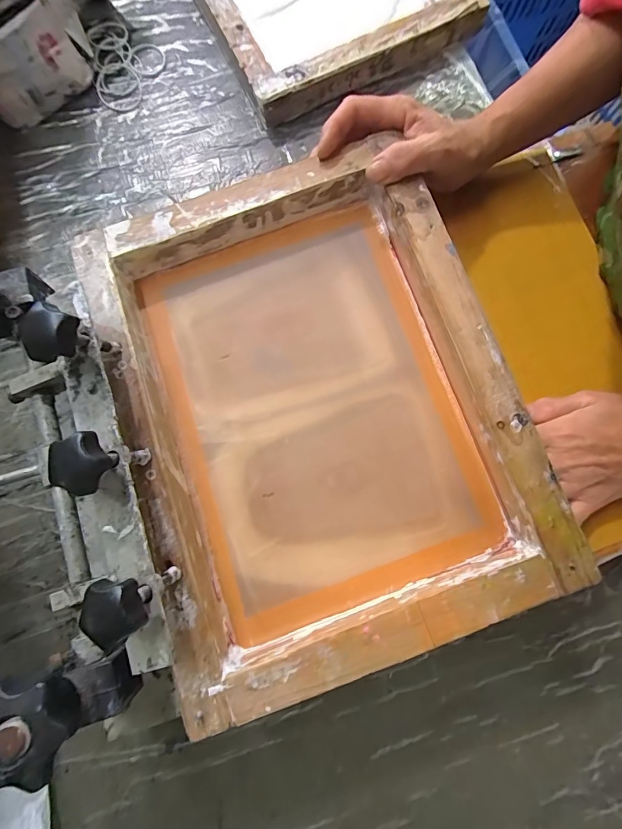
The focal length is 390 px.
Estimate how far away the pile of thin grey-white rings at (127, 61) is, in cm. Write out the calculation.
Endpoints: (118, 21), (118, 113)
Real size: about 10.2 cm
Size in the image = 113 - 21 = 92 px
Depth = focal length * real size / size in the image = 390 * 10.2 / 92 = 43.2 cm
